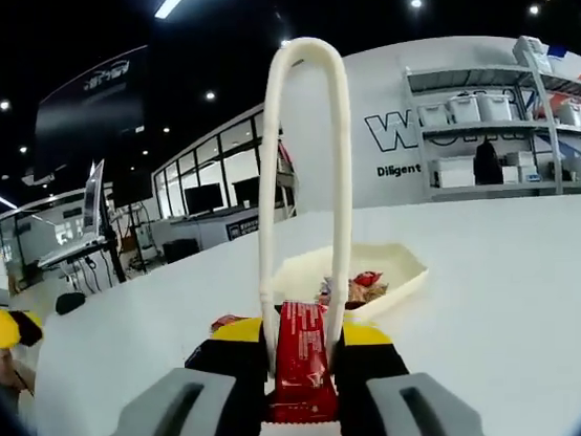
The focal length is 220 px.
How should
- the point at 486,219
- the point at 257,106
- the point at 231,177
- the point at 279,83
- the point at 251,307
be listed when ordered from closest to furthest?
the point at 279,83 < the point at 251,307 < the point at 486,219 < the point at 257,106 < the point at 231,177

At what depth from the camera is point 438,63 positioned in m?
1.640

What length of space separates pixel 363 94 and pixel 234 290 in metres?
2.668

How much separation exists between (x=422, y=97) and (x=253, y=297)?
2576 mm

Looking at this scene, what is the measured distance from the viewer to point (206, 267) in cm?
50.1

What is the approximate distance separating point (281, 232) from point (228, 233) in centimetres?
147.5

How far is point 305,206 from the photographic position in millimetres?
2803

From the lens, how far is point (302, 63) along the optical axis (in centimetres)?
240.1

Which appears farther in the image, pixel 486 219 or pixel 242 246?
pixel 242 246

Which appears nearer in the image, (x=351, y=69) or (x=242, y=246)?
(x=242, y=246)

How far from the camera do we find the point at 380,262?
32.8 centimetres

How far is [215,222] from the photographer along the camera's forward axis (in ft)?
7.144

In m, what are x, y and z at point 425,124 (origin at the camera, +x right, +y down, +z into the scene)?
(1.187, -0.842, 1.569)

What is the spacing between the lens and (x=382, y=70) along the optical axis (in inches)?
80.61

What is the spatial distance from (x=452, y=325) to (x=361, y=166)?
2.531 metres

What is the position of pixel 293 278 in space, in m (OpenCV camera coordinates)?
(0.004, 0.089, 0.320)

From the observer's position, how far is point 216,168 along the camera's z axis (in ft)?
14.103

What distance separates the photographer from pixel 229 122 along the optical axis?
12.840 feet

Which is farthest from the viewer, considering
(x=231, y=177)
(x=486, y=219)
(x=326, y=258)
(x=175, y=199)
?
(x=175, y=199)

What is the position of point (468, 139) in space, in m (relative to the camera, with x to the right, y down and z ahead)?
(1.919, -0.863, 1.712)

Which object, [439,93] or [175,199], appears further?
[175,199]

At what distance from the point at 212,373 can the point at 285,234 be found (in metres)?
0.680

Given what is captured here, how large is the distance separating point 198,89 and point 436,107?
333.4 centimetres
